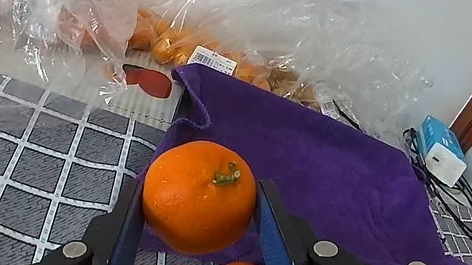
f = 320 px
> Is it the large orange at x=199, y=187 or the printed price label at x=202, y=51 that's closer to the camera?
The large orange.
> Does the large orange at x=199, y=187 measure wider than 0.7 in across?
Yep.
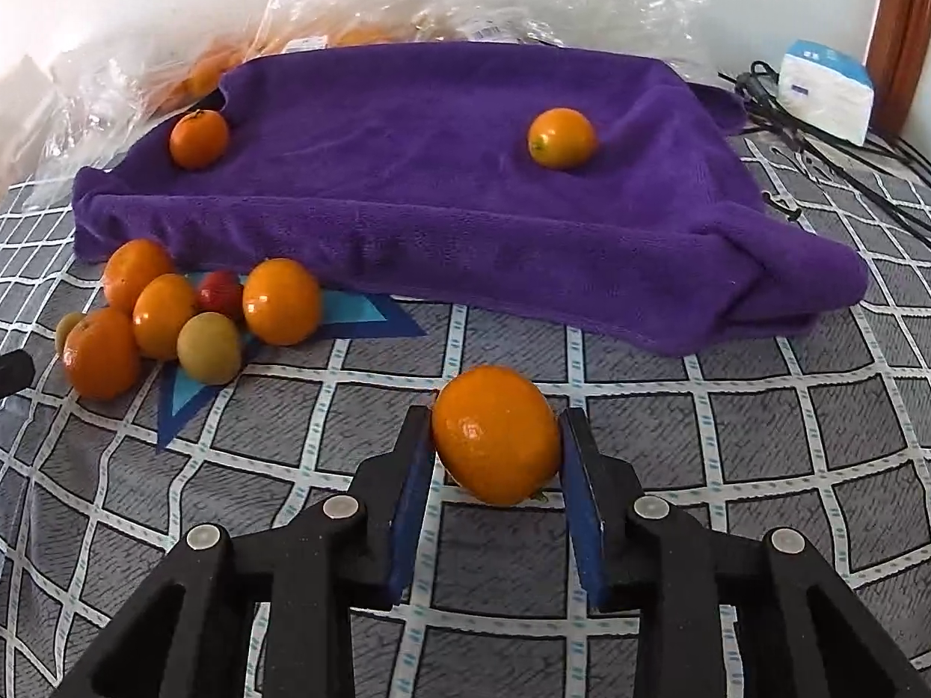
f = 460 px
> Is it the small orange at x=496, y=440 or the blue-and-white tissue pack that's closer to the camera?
The small orange.
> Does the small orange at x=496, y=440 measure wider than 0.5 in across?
Yep.
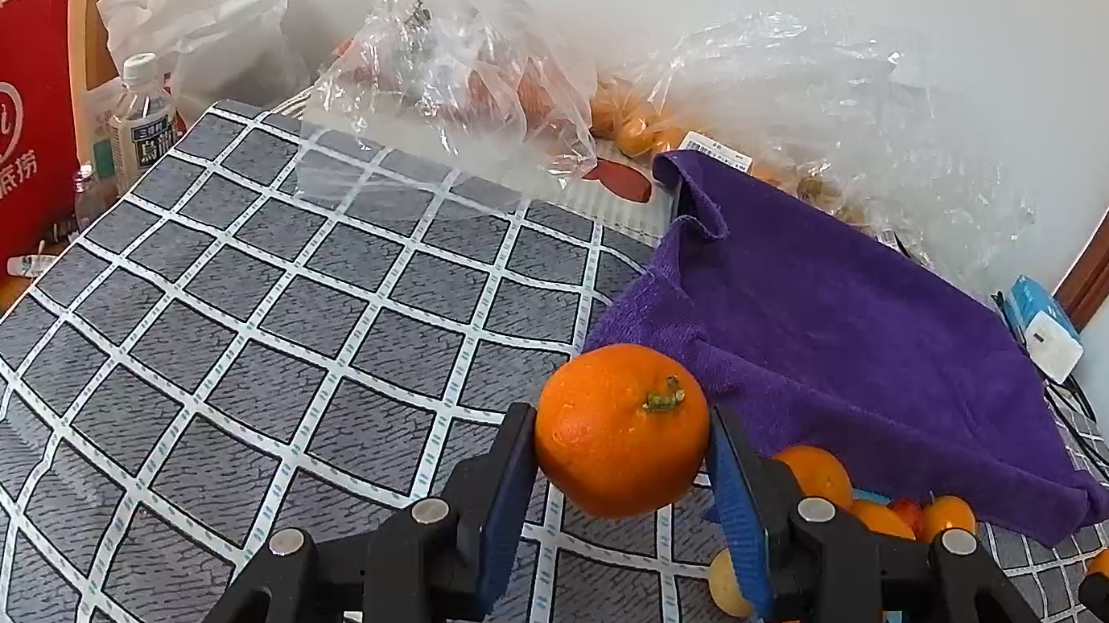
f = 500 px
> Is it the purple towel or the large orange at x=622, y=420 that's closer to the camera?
The large orange.
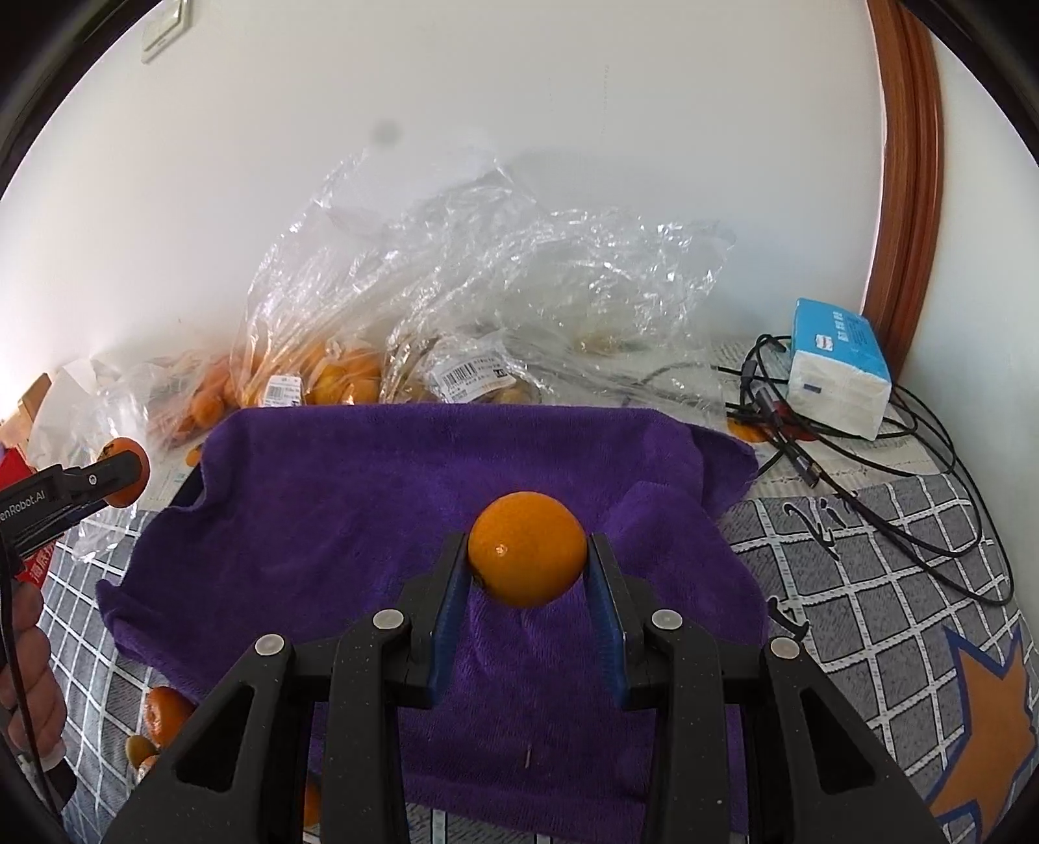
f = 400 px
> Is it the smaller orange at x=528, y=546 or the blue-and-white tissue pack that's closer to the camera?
The smaller orange.
